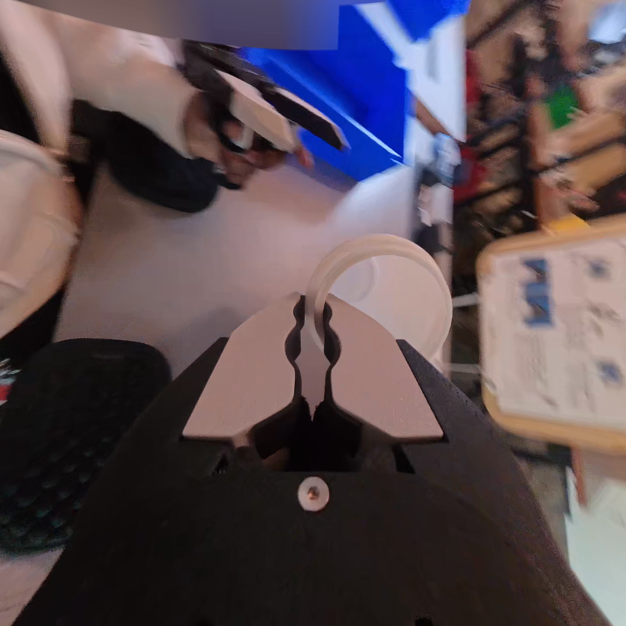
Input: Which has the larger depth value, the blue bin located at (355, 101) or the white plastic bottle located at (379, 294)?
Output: The blue bin
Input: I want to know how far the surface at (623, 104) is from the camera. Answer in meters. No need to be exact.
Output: 1.92 meters
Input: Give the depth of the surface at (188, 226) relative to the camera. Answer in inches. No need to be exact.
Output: 13 inches
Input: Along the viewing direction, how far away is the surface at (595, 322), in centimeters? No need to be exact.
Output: 39 centimeters
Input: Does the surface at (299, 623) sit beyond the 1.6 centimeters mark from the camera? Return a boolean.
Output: True
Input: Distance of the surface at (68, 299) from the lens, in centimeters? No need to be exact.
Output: 26 centimeters
